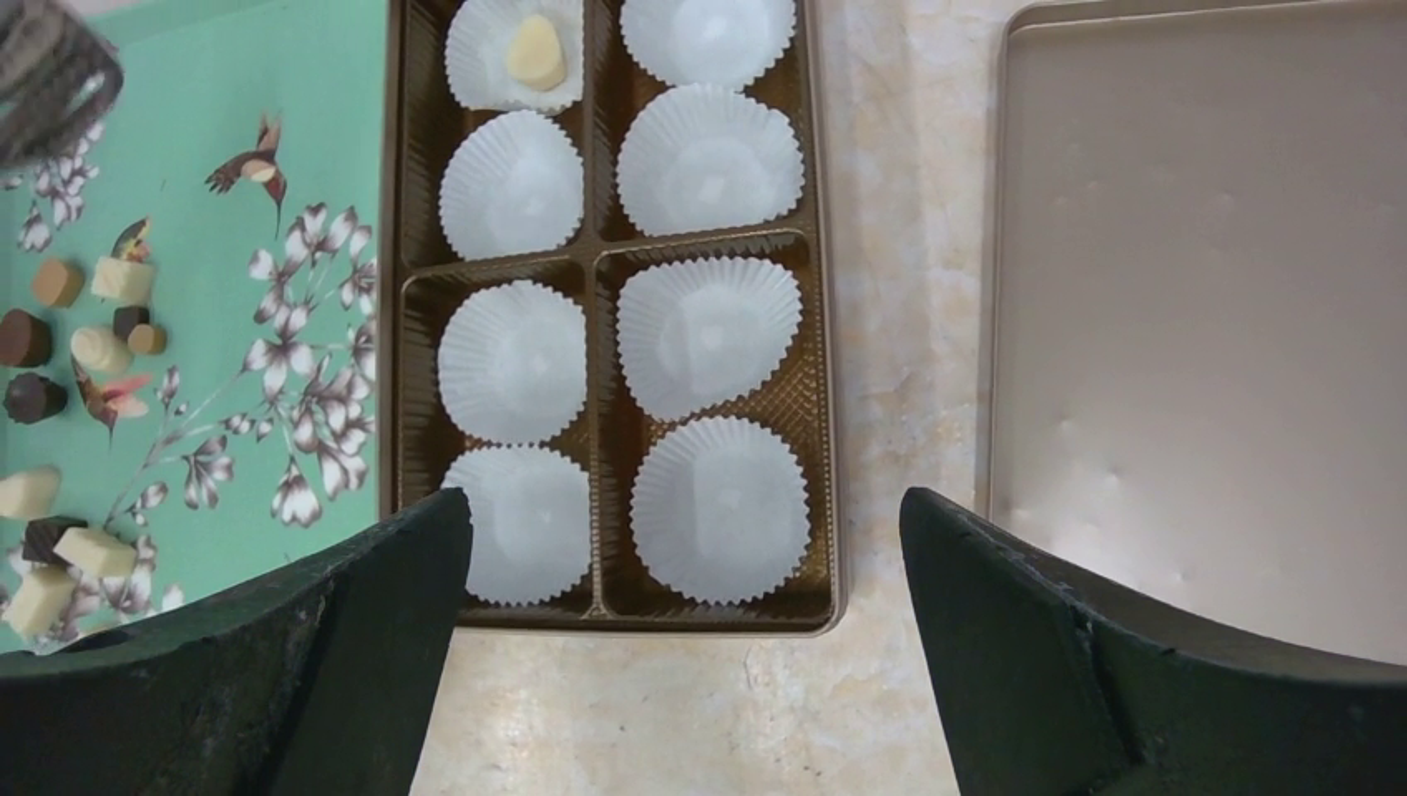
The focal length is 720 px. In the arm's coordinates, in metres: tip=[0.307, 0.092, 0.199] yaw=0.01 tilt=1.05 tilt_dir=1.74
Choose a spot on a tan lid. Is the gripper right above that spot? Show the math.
Tan lid: at (1195, 332)
Going straight down, the gripper lands at: (791, 512)
Offset right in the picture ≈ 0.165 m
Offset up in the picture ≈ 0.072 m
Picture right, in the arm's axes = (cos(yaw), sin(yaw)) = (cos(0.01), sin(0.01)) = (1.000, 0.010)
Picture up, in the arm's axes = (-sin(yaw), cos(yaw)) = (-0.010, 1.000)
Move = offset right · picture right + offset up · picture up = 0.165 · (1.000, 0.010) + 0.072 · (-0.010, 1.000) = (0.164, 0.074) m
Target = tip + move = (0.307, 0.092) + (0.164, 0.074) = (0.471, 0.166) m
Distance to move = √(0.164² + 0.074²) = 0.180 m
Lined up (within 0.02 m)? 0.180 ≥ 0.02, so no
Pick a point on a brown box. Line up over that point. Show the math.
Brown box: at (392, 332)
Going straight down, the gripper lands at: (791, 512)
Offset right in the picture ≈ -0.176 m
Offset up in the picture ≈ 0.081 m
Picture right, in the arm's axes = (cos(yaw), sin(yaw)) = (cos(0.01), sin(0.01)) = (1.000, 0.010)
Picture up, in the arm's axes = (-sin(yaw), cos(yaw)) = (-0.010, 1.000)
Move = offset right · picture right + offset up · picture up = -0.176 · (1.000, 0.010) + 0.081 · (-0.010, 1.000) = (-0.177, 0.079) m
Target = tip + move = (0.307, 0.092) + (-0.177, 0.079) = (0.130, 0.171) m
Distance to move = √((-0.177)² + 0.079²) = 0.194 m
Lined up before moving (within 0.02 m)? 0.194 ≥ 0.02, so no
